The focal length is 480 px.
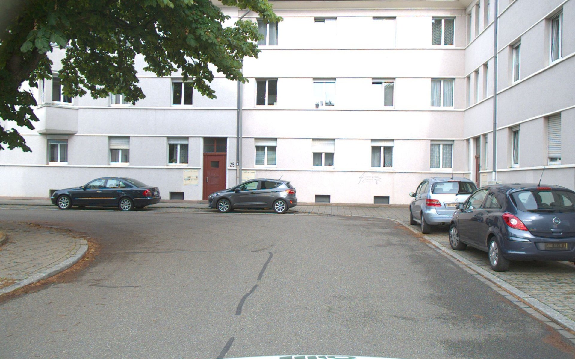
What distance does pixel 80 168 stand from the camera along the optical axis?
85.4ft

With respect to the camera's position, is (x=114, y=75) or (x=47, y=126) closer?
(x=114, y=75)

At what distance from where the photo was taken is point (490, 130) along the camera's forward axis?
20.5 meters

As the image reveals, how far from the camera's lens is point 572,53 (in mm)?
13680

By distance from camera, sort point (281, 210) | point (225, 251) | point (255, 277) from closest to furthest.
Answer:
point (255, 277), point (225, 251), point (281, 210)

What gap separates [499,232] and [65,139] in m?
24.1

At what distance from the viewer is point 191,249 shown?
10.3 metres

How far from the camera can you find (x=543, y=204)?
9.35m

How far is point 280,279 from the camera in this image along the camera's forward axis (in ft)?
24.3

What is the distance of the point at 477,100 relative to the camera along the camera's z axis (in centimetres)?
2298

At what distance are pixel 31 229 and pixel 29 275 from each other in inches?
273

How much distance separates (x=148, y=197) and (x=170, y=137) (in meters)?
4.87

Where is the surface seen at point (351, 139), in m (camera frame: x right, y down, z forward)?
(3.07, -1.82, 24.99)

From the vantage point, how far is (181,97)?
2571 cm

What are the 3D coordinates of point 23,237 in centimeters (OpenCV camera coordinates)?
(-628, 135, 1129)

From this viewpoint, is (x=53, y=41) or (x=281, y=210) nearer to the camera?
(x=53, y=41)

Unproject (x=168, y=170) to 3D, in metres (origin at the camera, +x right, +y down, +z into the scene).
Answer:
(-6.55, -0.31, 25.66)

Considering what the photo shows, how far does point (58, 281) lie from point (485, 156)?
18.9 m

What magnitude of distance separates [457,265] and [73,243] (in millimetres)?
8087

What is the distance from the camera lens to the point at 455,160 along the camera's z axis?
970 inches

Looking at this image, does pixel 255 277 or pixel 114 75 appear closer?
pixel 255 277

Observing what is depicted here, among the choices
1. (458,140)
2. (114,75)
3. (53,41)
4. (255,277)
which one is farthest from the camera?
(458,140)

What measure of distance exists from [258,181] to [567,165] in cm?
1203
